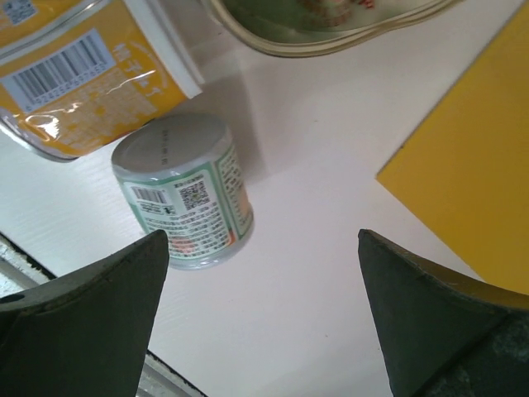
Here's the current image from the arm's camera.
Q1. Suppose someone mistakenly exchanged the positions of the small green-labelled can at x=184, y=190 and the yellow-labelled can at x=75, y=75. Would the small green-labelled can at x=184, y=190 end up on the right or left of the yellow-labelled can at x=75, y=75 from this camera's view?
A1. left

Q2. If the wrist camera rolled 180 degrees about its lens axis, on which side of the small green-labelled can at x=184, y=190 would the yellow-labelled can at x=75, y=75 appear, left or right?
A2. right

